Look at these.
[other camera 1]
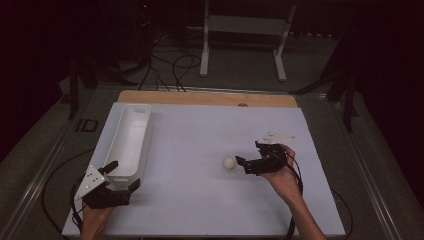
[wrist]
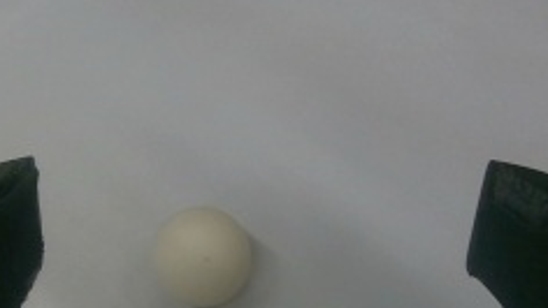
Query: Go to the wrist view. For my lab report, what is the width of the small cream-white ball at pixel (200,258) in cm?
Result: 3.8 cm.
